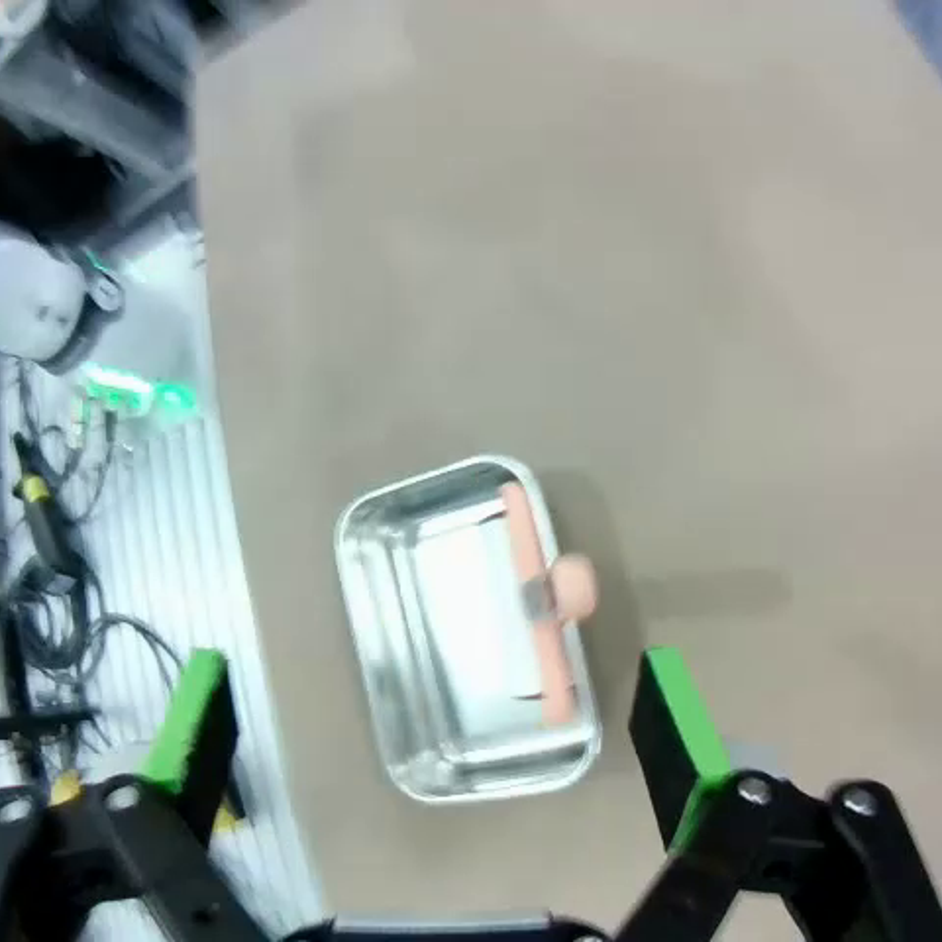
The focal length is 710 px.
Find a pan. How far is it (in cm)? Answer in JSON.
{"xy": [464, 625], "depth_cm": 44.2}
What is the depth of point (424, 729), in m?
0.43
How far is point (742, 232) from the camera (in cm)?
39.6
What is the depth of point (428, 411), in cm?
46.9
